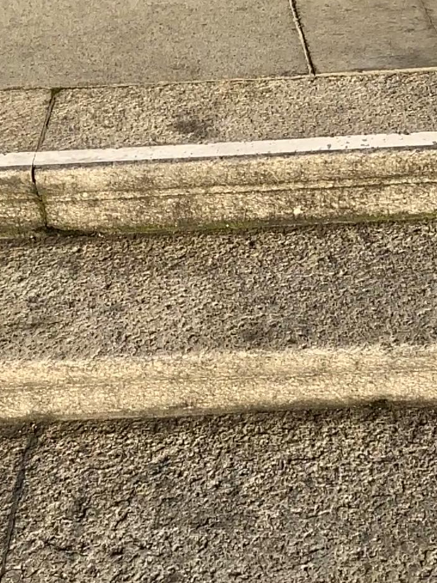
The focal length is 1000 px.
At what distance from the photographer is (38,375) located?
54.6 inches

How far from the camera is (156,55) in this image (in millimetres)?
1975

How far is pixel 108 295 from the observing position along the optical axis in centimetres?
149

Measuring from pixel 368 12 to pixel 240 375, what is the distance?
1070mm

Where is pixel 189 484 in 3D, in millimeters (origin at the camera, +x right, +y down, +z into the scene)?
(-39, 258, 1345)

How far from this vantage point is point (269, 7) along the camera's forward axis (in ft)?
7.22

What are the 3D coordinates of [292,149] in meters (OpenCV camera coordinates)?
(0.12, -0.22, 1.55)

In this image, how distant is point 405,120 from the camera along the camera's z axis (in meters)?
1.64

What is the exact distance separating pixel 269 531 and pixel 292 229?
1.78ft

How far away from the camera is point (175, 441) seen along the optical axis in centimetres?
142

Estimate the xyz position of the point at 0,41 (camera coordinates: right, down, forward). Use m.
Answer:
(-0.46, -0.53, 2.09)

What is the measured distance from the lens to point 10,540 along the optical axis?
4.17 feet

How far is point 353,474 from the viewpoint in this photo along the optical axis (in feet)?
4.43

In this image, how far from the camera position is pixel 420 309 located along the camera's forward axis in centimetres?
142
